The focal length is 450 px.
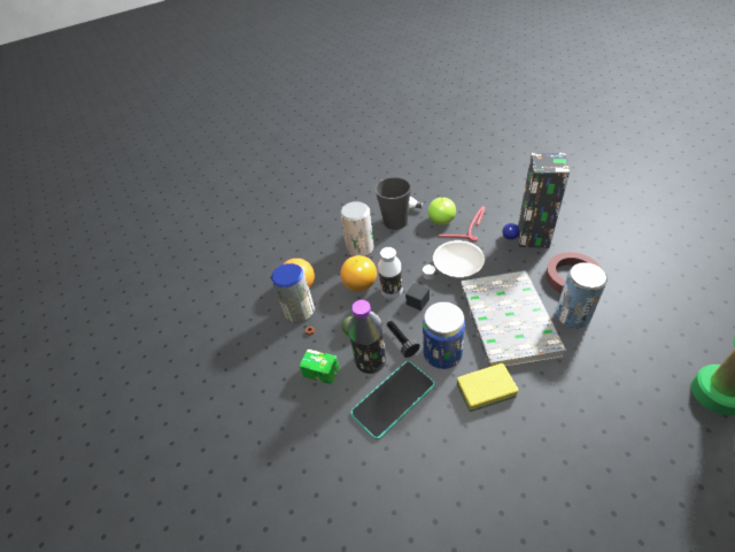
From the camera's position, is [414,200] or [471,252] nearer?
[471,252]

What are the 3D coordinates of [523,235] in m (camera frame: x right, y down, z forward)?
(0.354, -0.093, 1.029)

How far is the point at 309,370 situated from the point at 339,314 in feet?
0.545

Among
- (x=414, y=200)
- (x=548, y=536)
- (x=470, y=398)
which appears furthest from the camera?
(x=414, y=200)

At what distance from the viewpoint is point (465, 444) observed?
2.490 ft

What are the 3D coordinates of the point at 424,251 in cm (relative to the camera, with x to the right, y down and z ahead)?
(13.6, -5.9, 108.1)

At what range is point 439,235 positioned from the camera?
1105 millimetres

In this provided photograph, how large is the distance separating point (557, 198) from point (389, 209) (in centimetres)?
37.1

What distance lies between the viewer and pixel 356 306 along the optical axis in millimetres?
770

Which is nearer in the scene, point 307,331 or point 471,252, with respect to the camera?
point 307,331

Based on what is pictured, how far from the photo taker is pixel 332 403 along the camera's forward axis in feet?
2.741

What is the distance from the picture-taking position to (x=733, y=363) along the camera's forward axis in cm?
69.6

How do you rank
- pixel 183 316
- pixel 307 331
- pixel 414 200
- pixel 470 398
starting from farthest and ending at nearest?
pixel 414 200 → pixel 183 316 → pixel 307 331 → pixel 470 398

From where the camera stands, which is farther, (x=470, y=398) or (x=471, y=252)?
(x=471, y=252)

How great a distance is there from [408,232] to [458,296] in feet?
0.774

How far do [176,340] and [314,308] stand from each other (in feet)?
0.993

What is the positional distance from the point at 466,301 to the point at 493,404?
0.752 ft

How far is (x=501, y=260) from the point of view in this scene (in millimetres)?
1035

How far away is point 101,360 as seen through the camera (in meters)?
0.957

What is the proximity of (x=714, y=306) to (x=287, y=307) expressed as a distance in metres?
0.851

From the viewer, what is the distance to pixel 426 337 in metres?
0.810

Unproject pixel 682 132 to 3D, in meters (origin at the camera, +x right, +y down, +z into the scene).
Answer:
(0.906, -0.411, 1.301)

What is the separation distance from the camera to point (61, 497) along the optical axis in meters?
0.768
